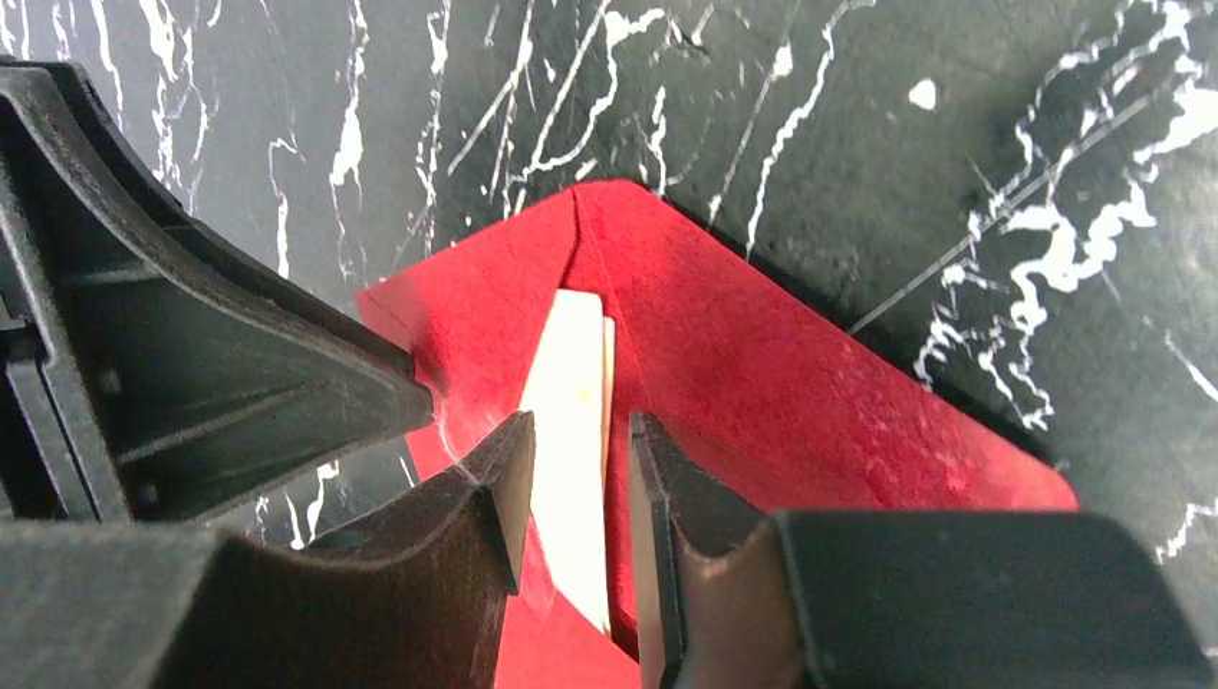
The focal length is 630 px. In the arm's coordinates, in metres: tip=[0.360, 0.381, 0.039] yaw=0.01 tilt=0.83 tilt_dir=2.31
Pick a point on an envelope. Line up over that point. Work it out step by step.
Envelope: at (789, 409)
Spot straight below the gripper: (612, 406)
Gap right in the picture: about 0.046 m
Gap up in the picture: about 0.009 m
Picture right, in the arm's axes = (cos(yaw), sin(yaw)) = (cos(0.01), sin(0.01)) = (1.000, 0.010)
Picture up, in the arm's axes = (-sin(yaw), cos(yaw)) = (-0.010, 1.000)
Move = gap right * picture right + gap up * picture up = 0.046 * (1.000, 0.010) + 0.009 * (-0.010, 1.000) = (0.046, 0.009) m
Target = tip + move = (0.360, 0.381) + (0.046, 0.009) = (0.406, 0.390) m
Length of the move = sqrt(0.046^2 + 0.009^2) = 0.047 m
Lined up before moving (within 0.02 m)? 0.047 >= 0.02, so no
